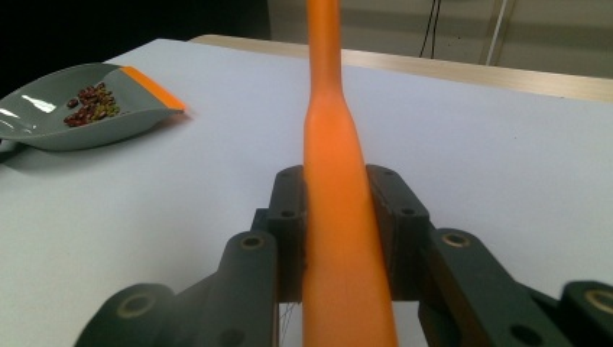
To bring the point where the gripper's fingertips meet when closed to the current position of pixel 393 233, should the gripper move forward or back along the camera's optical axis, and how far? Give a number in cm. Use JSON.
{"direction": "back", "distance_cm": 3.5}

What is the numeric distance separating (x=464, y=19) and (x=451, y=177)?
123.5 cm

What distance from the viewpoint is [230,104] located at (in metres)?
0.334

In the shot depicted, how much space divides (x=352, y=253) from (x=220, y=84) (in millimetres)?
342

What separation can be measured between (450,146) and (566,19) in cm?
121.8

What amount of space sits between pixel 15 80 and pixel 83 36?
0.585 ft

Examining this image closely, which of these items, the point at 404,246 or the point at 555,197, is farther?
the point at 555,197

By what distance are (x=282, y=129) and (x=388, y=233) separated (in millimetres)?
217

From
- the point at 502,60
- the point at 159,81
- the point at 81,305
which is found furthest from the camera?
the point at 502,60

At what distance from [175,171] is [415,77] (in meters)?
0.259

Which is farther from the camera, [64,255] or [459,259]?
[64,255]

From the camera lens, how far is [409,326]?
0.141 meters

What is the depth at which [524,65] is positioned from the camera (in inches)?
46.78

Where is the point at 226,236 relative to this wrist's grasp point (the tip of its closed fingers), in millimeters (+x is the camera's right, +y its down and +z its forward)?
(-59, 33, 85)

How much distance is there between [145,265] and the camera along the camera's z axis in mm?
187

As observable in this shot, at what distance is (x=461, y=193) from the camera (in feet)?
0.674

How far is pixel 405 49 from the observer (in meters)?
1.324

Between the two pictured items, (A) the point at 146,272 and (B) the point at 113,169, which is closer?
(A) the point at 146,272

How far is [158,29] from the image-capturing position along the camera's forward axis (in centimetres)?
91.1

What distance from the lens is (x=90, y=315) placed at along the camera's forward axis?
0.166 m

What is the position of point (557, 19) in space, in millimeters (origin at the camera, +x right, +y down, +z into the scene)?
(855, -522, 1062)

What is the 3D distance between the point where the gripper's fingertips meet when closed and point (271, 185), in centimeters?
12.2

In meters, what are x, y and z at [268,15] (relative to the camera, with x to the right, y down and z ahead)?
(-0.160, -0.667, 1.324)

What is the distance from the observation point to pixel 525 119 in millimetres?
260

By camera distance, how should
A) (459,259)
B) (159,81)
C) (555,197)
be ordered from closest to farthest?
(459,259), (555,197), (159,81)

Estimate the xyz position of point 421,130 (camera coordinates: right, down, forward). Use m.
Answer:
(0.097, -0.035, 0.263)

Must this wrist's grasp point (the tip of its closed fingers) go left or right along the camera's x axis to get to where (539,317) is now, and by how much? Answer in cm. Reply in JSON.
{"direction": "right", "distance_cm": 2.8}
